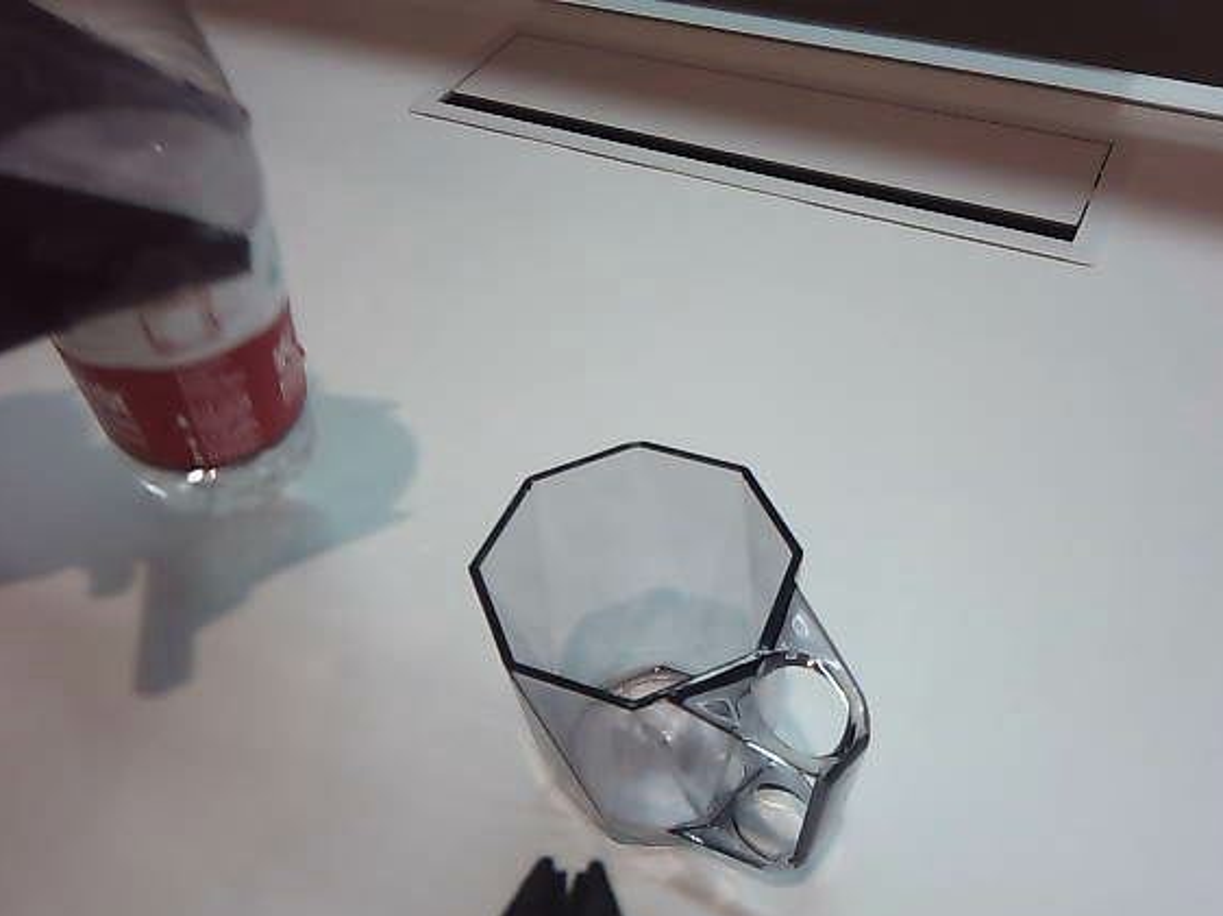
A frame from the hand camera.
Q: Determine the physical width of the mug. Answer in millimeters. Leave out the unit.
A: 76
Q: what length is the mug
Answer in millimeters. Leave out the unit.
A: 132
